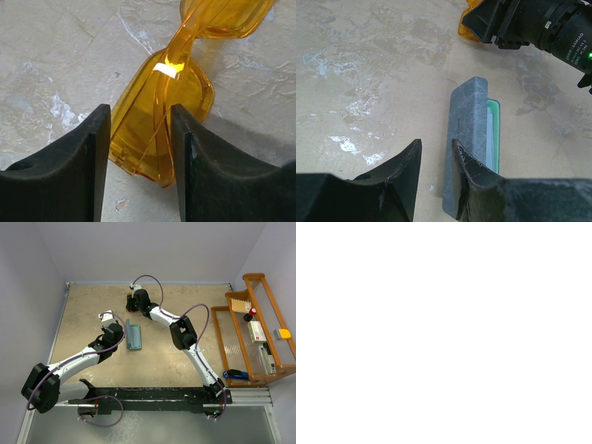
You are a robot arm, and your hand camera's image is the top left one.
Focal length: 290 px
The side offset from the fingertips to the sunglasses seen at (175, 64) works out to 0.7 inches to the right.
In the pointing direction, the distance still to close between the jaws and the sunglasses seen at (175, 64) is 0.8 inches.
